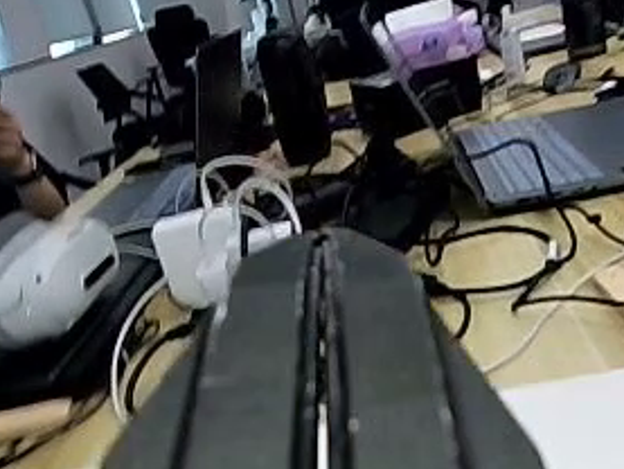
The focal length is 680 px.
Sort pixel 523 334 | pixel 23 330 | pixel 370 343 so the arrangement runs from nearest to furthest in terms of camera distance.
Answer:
pixel 370 343
pixel 523 334
pixel 23 330

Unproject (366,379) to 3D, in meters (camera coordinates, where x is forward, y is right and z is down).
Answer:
(0.068, 0.005, 0.014)

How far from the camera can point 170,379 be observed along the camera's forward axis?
0.07 metres

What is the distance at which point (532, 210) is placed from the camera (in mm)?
696

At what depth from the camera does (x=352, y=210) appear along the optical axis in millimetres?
774

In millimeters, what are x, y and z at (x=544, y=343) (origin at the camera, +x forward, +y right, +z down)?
(486, 164, 77)

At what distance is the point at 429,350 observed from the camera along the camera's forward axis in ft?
0.23

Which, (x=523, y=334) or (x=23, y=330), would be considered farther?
(x=23, y=330)

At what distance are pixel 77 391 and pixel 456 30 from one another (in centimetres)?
84.4

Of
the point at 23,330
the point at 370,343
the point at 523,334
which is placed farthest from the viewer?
the point at 23,330

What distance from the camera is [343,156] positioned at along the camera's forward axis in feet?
3.69

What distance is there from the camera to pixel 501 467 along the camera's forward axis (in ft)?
0.20

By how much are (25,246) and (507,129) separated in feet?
2.09

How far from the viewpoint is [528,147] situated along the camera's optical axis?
845mm

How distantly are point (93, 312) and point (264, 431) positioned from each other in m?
0.67

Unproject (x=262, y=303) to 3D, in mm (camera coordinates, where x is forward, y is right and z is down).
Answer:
(80, -6, 8)

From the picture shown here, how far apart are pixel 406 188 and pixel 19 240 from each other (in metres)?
0.42

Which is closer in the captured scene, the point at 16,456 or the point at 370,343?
the point at 370,343

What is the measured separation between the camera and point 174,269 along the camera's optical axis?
61.6cm

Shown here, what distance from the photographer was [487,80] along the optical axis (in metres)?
1.32

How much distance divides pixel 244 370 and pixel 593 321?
473 millimetres

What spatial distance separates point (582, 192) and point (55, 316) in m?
0.52
